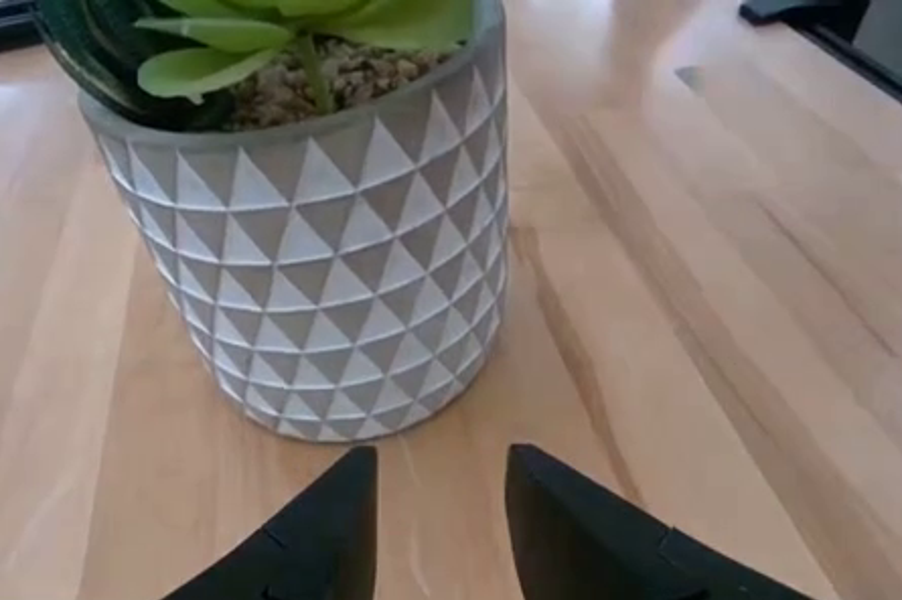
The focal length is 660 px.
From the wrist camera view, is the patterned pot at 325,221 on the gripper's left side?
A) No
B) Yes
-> B)
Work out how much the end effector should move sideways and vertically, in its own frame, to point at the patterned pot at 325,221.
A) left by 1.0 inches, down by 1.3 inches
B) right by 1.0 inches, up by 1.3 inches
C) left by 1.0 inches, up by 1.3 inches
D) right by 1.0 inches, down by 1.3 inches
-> C)
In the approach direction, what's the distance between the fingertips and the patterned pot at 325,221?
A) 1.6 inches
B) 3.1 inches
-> B)
